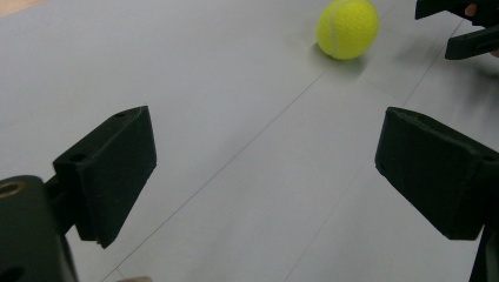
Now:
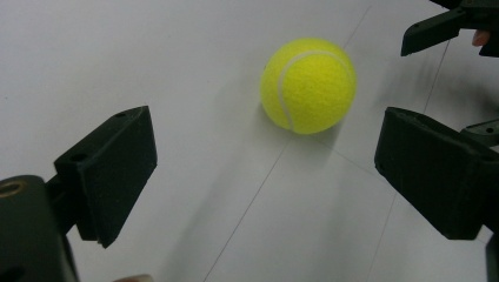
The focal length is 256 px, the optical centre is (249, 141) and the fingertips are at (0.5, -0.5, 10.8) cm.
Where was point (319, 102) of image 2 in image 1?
[354, 26]
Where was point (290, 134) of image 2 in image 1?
[331, 61]
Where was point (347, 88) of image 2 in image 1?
[373, 21]
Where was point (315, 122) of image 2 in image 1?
[352, 42]
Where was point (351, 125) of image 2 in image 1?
[376, 63]
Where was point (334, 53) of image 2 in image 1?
[366, 1]
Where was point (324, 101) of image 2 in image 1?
[357, 26]
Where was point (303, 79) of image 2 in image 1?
[346, 12]
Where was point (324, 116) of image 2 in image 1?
[357, 37]
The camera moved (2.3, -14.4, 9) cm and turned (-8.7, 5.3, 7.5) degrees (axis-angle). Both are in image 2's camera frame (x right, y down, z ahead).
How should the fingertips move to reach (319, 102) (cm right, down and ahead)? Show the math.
Same point in image 1: (354, 26)
Lens distortion: small
Corrected for the turn = (354, 26) rotated by (8.7, -5.3, -7.5) degrees = (316, -32)
Parallax in y = -32 - 102 = -134 px
Pixels from centre = -32 - 141 = -173 px
Depth = (focal length * move down - pixels from centre * move ahead) / parallax = (256 * (-14.4) - (-173) * 9) / (-134) = (-3686.4 - (-1557)) / (-134) = -2129.4 / (-134) = 15.9 cm
Right of the camera = (x - centre x) * depth / focal length = (319 - 249) * 15.9 / 256 = 4.3 cm
Down from the camera = (y - centre y) * depth / focal length = (102 - 141) * 15.9 / 256 = -2.4 cm
From the fingertips = (right, down, depth) - fingertips = (4.3, -2.4, 15.9) - (0.5, -0.5, 10.8) = (3.8, -1.9, 5.1) cm
Is that point where the fingertips would close? no
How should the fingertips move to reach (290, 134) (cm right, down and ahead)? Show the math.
Same point in image 1: (331, 61)
Lens distortion: small
Corrected for the turn = (331, 61) rotated by (8.7, -5.3, -7.5) degrees = (296, 9)
Parallax in y = 9 - 134 = -125 px
Pixels from centre = 9 - 141 = -132 px
Depth = (focal length * move down - pixels from centre * move ahead) / parallax = (256 * (-14.4) - (-132) * 9) / (-125) = (-3686.4 - (-1188)) / (-125) = -2498.4 / (-125) = 20.0 cm
Right of the camera = (x - centre x) * depth / focal length = (290 - 249) * 20.0 / 256 = 3.2 cm
Down from the camera = (y - centre y) * depth / focal length = (134 - 141) * 20.0 / 256 = -0.5 cm
From the fingertips = (right, down, depth) - fingertips = (3.2, -0.5, 20.0) - (0.5, -0.5, 10.8) = (2.7, 0.0, 9.2) cm
Is that point where the fingertips would close? no
